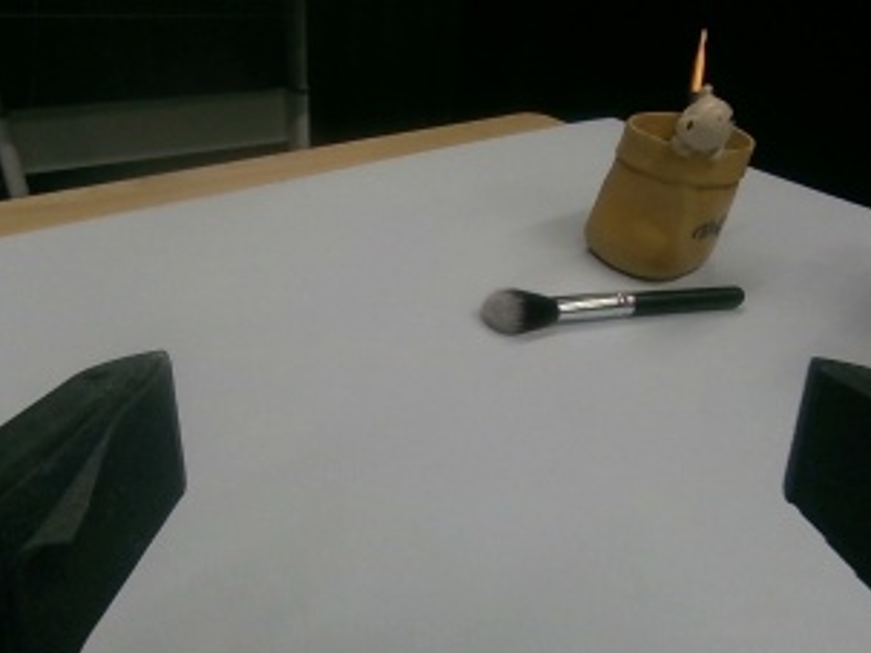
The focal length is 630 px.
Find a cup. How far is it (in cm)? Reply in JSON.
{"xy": [662, 205], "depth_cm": 34.1}
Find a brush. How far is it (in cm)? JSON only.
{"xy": [518, 312], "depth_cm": 30.3}
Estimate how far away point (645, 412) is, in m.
0.271
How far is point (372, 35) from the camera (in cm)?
173.3
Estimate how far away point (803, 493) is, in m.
0.086
